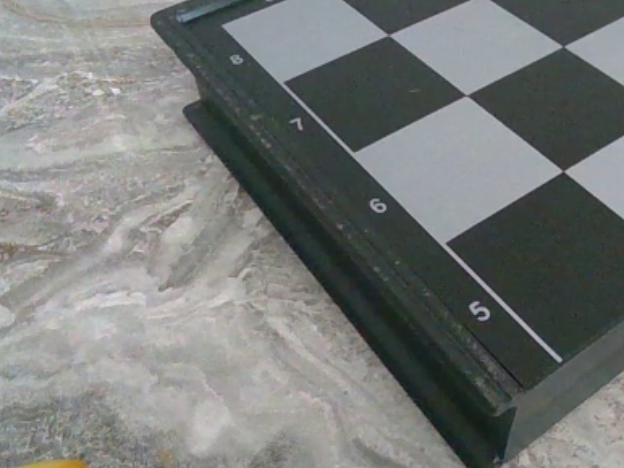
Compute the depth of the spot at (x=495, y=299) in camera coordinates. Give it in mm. 138
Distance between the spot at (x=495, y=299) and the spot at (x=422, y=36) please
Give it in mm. 105
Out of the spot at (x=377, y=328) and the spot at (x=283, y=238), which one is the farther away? spot at (x=283, y=238)
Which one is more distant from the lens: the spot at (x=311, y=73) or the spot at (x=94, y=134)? spot at (x=94, y=134)
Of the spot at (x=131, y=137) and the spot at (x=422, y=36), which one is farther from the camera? spot at (x=131, y=137)
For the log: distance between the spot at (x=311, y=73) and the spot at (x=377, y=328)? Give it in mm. 82
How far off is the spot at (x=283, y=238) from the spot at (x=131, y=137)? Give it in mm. 83
